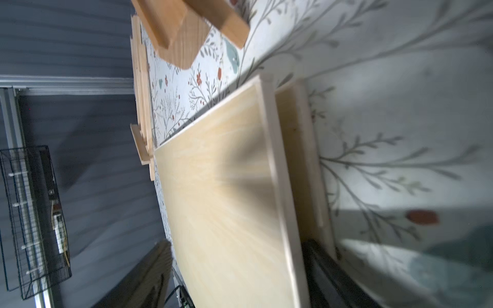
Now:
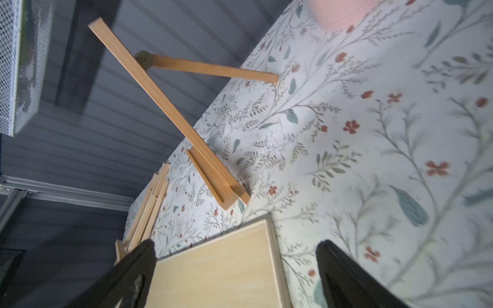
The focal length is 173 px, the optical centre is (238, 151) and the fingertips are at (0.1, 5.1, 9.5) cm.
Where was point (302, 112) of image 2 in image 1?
out of view
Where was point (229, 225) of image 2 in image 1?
[218, 97]
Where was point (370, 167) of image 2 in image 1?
out of view
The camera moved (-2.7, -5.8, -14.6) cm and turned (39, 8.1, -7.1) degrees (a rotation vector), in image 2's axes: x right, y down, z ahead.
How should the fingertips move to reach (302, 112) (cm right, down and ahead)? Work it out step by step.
In image 1: out of view, so can't triangulate
Depth ≈ 26.2 cm
Right of the camera ≈ 9.7 cm
Down from the camera ≈ -5.5 cm
Offset = (right, down, depth) - fingertips = (9.7, -5.5, 26.2) - (0.1, 5.1, 9.5) = (9.6, -10.6, 16.7) cm
Would closing now pinch that exact spot? no
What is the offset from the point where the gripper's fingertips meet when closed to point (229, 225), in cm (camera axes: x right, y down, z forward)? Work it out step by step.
In image 1: (218, 97)
Lens distortion: small
Corrected for the turn = (218, 97) rotated by (-39, -8.1, 7.1) degrees = (190, 216)
Shift in x = 190 - 229 = -39 px
Pixels from centre = 190 - 238 = -48 px
Depth = (focal length * move right - pixels from centre * move ahead) / shift = (173 * (-2.7) - (-48) * (-14.6)) / (-39) = (-467.1 - 700.8) / (-39) = -1167.9 / (-39) = 29.9 cm
Right of the camera ≈ -1.6 cm
Down from the camera ≈ 12.1 cm
Offset = (right, down, depth) - fingertips = (-1.6, 12.1, 29.9) - (0.1, 5.1, 9.5) = (-1.7, 7.0, 20.4) cm
Would closing now pinch that exact spot? no
